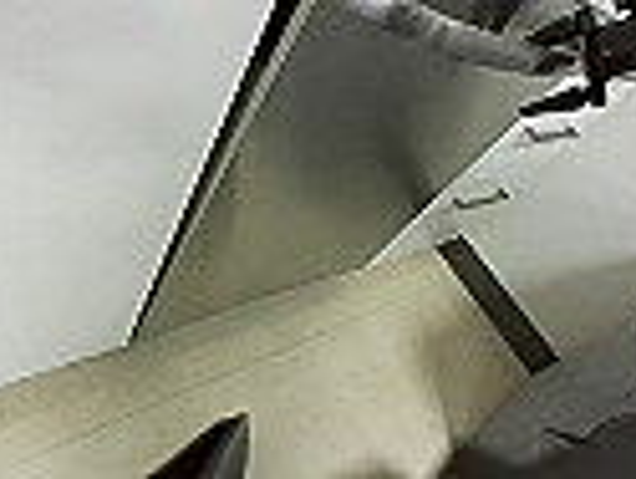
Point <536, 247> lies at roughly 54.8in from the camera.
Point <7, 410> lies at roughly 30.0in from the camera.
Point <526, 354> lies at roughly 57.6in from the camera.
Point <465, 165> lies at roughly 37.3in from the camera.
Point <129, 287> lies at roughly 26.3in from the camera.
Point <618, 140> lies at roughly 46.7in from the camera.
